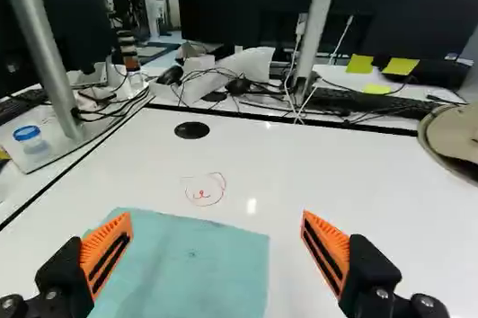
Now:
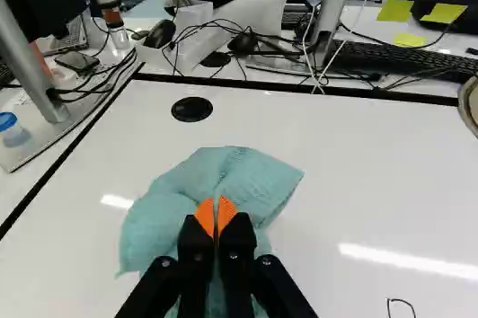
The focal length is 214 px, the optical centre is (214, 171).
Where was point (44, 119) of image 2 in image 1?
[63, 134]
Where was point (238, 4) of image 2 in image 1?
[234, 57]
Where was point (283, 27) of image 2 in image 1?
[271, 77]
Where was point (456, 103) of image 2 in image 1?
[416, 134]
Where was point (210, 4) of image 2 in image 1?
[212, 56]
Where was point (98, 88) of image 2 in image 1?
[114, 113]
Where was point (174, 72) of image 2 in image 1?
[180, 103]
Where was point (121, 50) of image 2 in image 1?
[136, 89]
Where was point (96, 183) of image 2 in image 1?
[105, 179]
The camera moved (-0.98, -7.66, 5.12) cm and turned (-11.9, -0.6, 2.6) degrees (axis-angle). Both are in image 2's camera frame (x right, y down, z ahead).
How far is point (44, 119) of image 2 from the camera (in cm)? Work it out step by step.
Match in image 1: (63, 134)
Lens distortion: small
Without the rotation = (63, 134) rotated by (11.9, 0.6, -2.6) degrees = (55, 94)
Disparity in y = 94 − 119 = -25 px
Pixels from centre = 94 − 171 = -77 px
Depth = (focal length × move down − pixels from centre × move ahead) / disparity = (214 × (-7.66) − (-77) × 5.12) / (-25) = (-1639.24 − (-394.24)) / (-25) = -1245 / (-25) = 49.8 cm
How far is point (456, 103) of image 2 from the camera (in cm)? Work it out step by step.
Match in image 1: (416, 134)
Lens distortion: too large to triangulate
Estimated depth ≈ 44.1 cm
